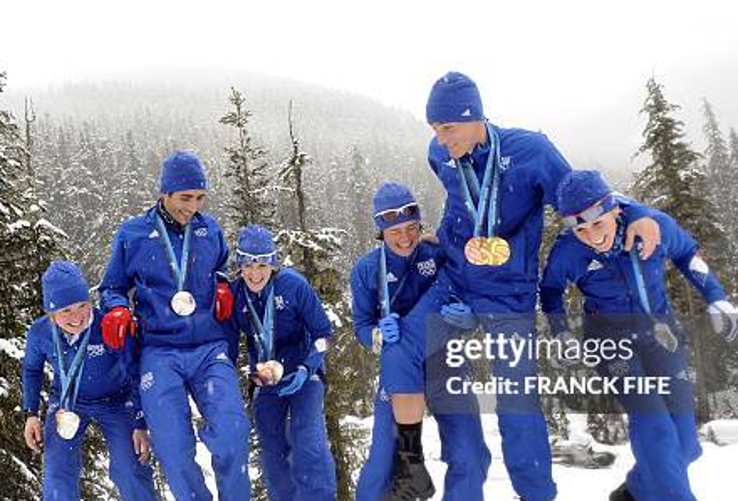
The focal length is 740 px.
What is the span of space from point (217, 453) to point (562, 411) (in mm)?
2802

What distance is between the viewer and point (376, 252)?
5.21 m

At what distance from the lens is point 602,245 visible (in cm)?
456

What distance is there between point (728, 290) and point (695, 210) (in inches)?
438

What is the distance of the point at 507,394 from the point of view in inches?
188

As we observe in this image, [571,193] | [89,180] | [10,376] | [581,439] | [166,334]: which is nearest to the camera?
[571,193]

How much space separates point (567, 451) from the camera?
105 feet

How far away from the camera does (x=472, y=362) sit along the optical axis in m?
4.91

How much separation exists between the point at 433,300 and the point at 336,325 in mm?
12858

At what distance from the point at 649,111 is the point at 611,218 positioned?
78.7 feet

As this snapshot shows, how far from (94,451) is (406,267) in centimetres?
1079

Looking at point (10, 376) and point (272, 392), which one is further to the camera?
point (10, 376)

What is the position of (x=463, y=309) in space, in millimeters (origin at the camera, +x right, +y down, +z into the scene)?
(606, 377, 4786)

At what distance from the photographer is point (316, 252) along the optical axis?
60.4ft

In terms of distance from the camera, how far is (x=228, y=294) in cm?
550

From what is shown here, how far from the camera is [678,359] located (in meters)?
4.67

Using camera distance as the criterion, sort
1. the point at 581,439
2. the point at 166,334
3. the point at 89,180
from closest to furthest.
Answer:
the point at 166,334 < the point at 581,439 < the point at 89,180

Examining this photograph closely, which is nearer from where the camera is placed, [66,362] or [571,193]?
[571,193]

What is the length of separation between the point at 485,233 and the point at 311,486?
7.31 ft

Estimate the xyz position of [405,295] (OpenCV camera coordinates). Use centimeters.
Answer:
(25, 32, 527)

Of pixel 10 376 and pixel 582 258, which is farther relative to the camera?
pixel 10 376

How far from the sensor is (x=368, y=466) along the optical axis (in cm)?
501

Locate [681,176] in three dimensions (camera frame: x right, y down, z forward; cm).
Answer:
(1063, -251, 2572)
